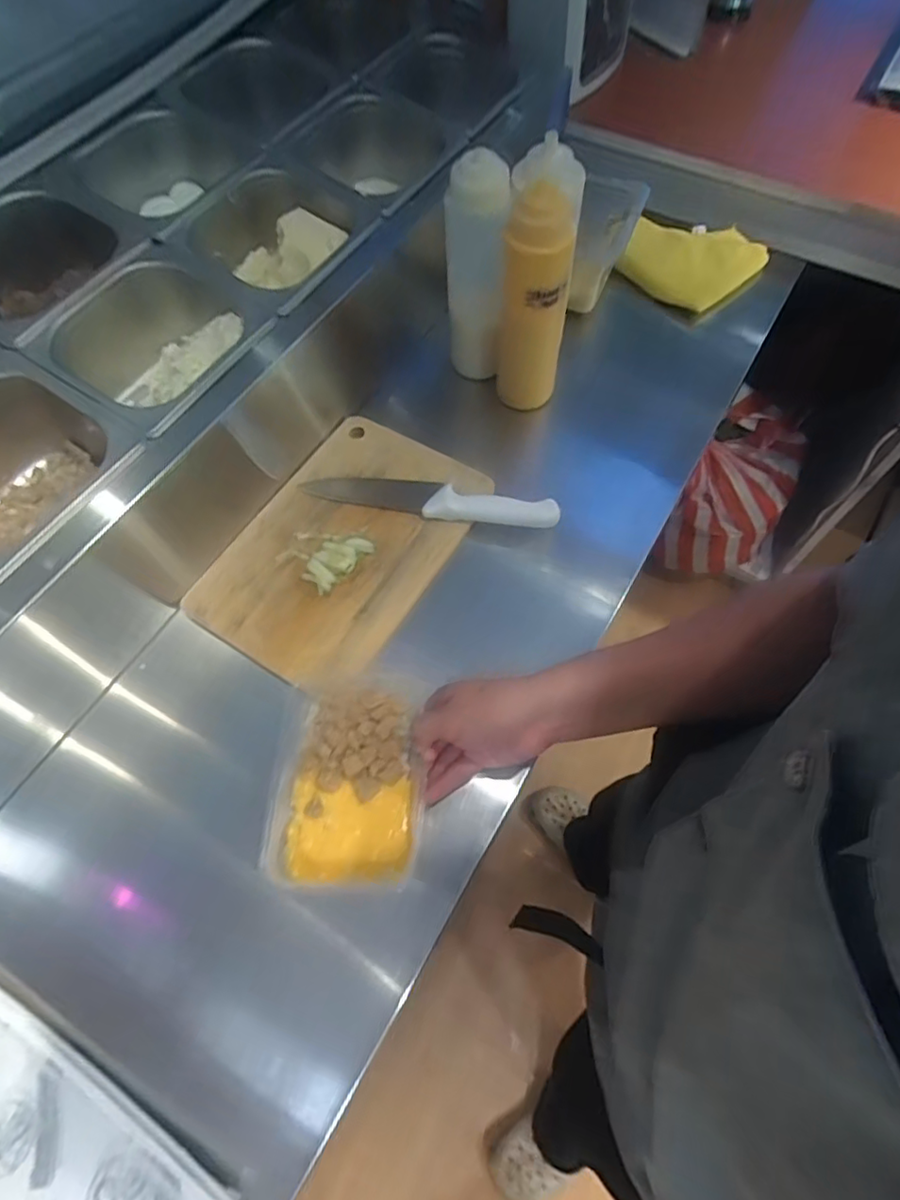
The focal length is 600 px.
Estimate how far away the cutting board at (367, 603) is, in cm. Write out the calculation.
Edges: (422, 443), (252, 661)
True size ≈ 29.0 cm
Apparent size = √((422 − 252)² + (661 − 443)²) = 276 px
Depth = focal length × true size / apparent size = 600 × 29.0 / 276 = 63.0 cm
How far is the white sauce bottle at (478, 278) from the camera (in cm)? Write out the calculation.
Edges: (476, 147), (476, 381)
True size ≈ 25.1 cm
Apparent size = 381 − 147 = 234 px
Depth = focal length × true size / apparent size = 600 × 25.1 / 234 = 64.4 cm
